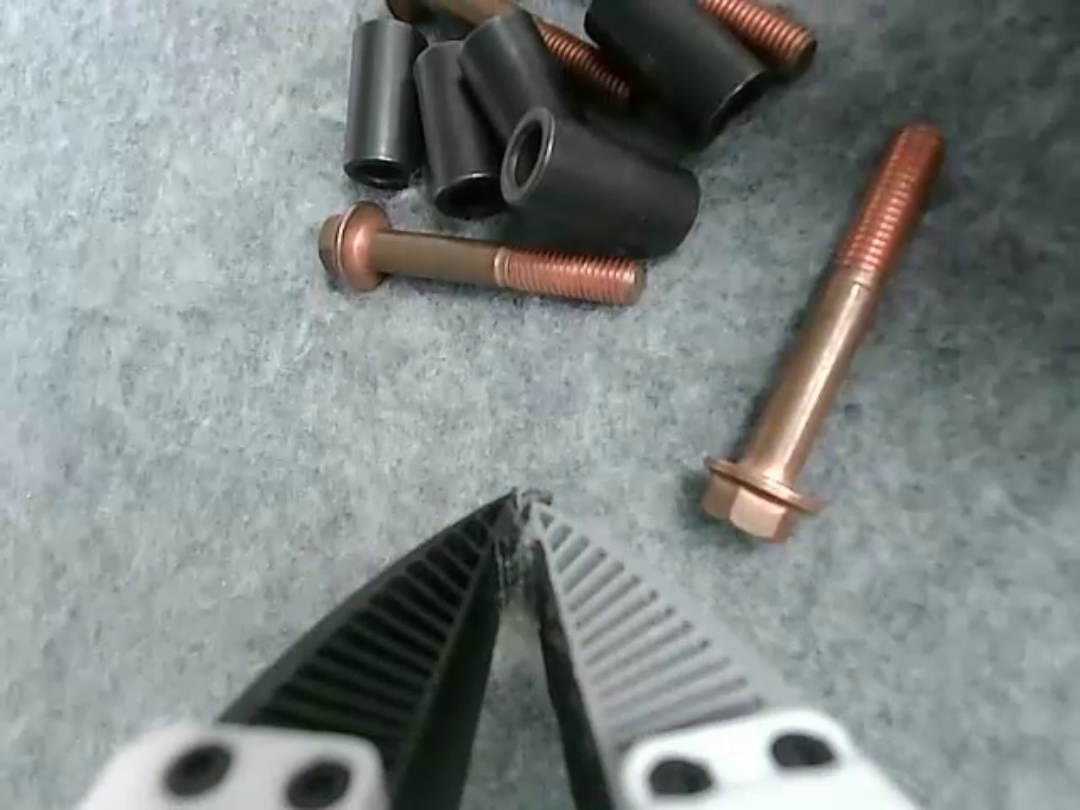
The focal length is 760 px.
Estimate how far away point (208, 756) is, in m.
0.074
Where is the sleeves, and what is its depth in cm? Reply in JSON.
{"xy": [599, 178], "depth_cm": 13.5}
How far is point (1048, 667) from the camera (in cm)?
11.4
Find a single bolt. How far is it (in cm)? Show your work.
Position in the image: (827, 338)
Endpoints: (737, 526), (923, 203)
Size in pixels = sqrt((923 - 737)^2 + (526 - 203)^2) = 373 px
Actual size ≈ 6.3 cm
Depth = focal length * actual size / size in pixels = 760 * 6.3 / 373 = 12.8 cm
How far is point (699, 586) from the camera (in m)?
0.138
